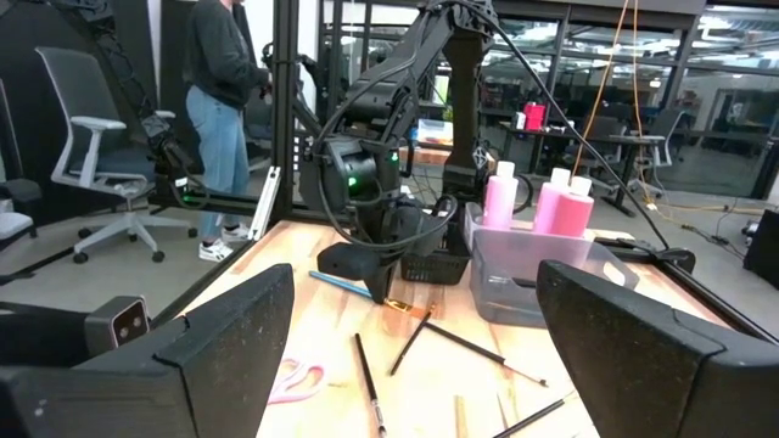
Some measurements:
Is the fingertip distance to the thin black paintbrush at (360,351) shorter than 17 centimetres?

No.

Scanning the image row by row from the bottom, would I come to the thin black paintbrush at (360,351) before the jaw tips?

Yes.

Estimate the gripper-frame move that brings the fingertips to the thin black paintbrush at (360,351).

Left by 4.2 centimetres; down by 22.9 centimetres; forward by 25.6 centimetres.

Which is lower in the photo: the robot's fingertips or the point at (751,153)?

The robot's fingertips.

